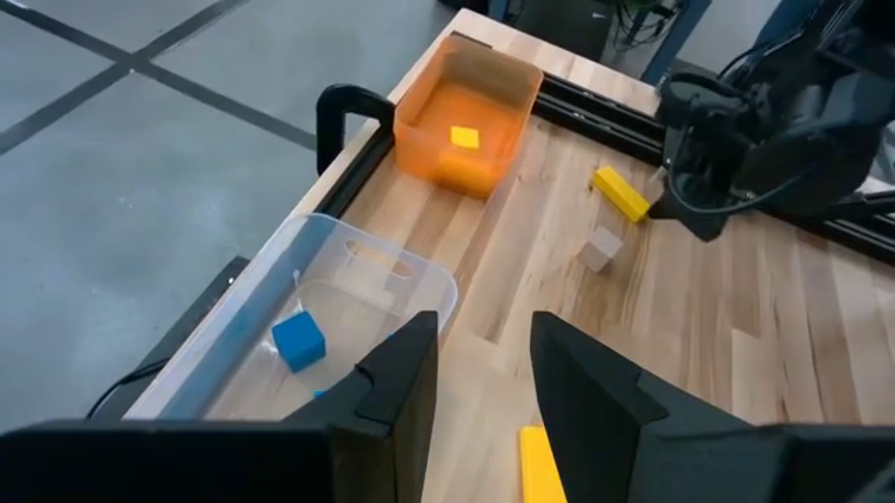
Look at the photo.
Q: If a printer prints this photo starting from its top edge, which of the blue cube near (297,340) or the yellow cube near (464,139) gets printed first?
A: the yellow cube
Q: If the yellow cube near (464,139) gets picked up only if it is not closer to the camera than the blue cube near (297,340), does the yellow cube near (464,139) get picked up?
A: yes
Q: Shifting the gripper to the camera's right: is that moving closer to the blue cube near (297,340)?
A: no
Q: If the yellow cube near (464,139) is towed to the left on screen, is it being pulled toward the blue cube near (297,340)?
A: yes
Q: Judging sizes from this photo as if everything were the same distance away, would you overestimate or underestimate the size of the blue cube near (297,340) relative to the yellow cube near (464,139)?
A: overestimate
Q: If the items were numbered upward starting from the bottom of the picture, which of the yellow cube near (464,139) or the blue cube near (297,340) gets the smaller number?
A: the blue cube
